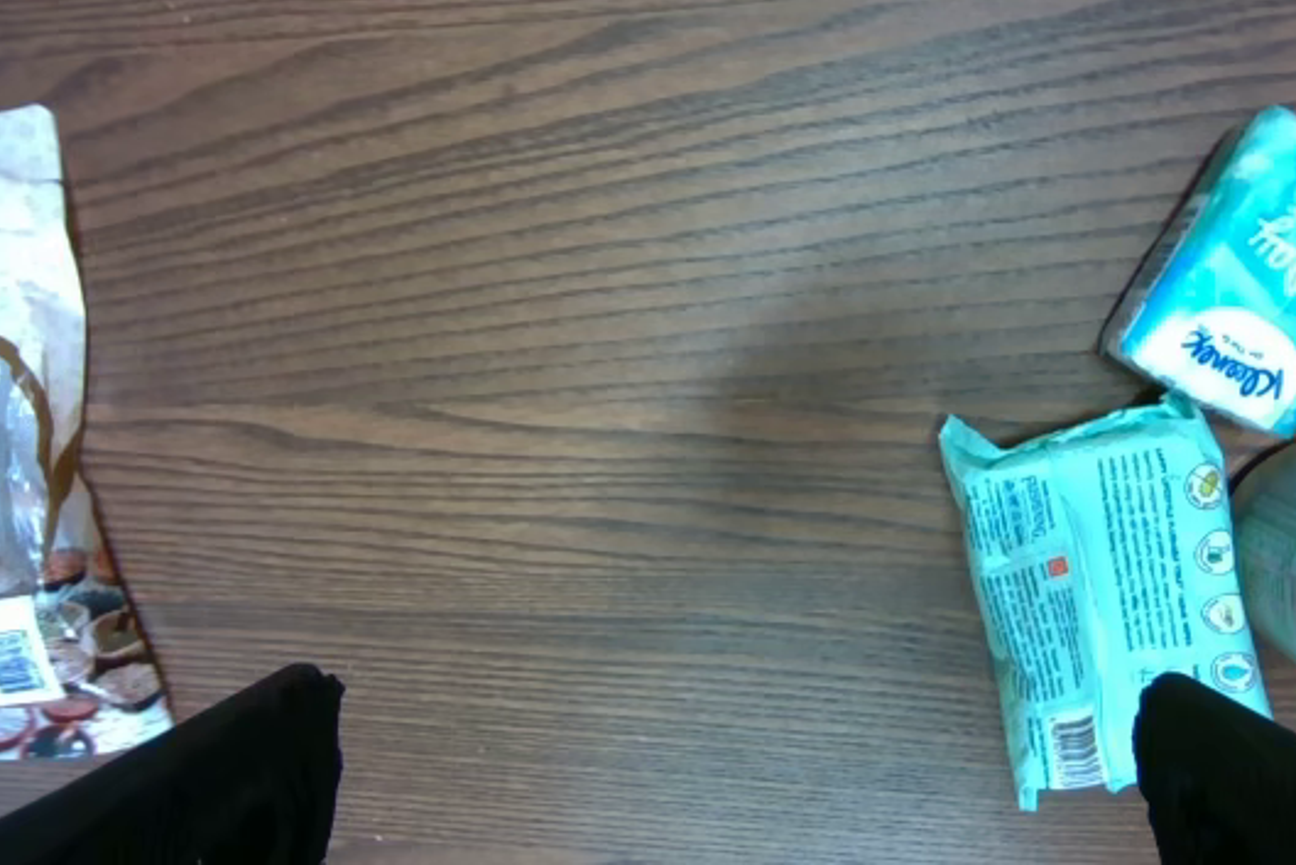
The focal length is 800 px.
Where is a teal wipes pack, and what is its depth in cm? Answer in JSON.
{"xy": [1093, 506], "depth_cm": 21.8}
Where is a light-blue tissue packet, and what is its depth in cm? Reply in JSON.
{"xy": [1284, 248], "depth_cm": 20.5}
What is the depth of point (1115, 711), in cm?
23.2
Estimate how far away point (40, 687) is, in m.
0.285
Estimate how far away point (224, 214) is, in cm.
26.9
